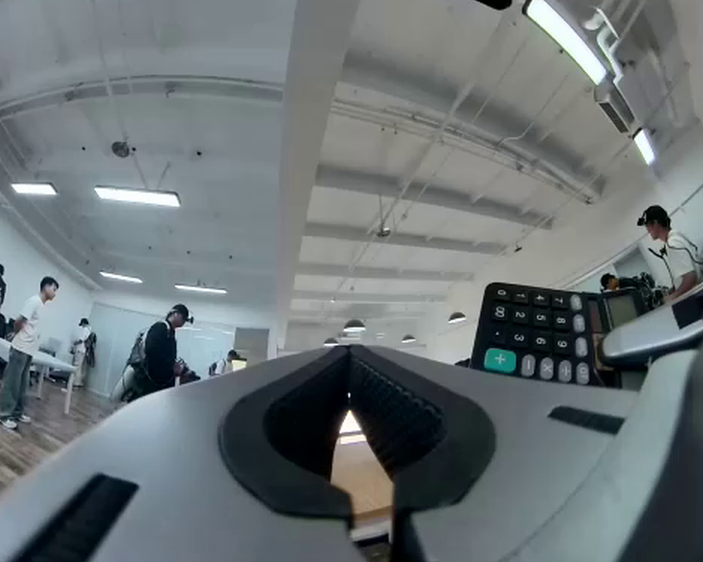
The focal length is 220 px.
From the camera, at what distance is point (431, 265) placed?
5.970m

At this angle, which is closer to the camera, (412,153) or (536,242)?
(412,153)

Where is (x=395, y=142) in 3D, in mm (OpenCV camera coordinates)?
(563, -1699, 2426)

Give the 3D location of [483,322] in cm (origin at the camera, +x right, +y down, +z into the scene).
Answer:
(10.6, 3.6, 17.0)

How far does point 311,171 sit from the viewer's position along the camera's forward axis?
107.3 cm

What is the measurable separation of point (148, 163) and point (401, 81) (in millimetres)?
3546

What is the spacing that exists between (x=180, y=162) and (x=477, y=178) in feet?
14.802

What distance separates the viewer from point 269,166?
106.30 inches

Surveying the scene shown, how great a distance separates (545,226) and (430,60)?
4905mm

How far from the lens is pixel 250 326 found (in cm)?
591.6

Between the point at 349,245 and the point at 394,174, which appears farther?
the point at 349,245

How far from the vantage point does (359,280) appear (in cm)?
613.2

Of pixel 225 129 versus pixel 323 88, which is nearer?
pixel 323 88

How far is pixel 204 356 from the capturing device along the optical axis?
17.114 ft

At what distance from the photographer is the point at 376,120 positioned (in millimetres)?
1898

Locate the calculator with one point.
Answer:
[551,329]

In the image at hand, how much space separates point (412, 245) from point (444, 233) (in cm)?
81.0

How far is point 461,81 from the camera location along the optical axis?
1594mm
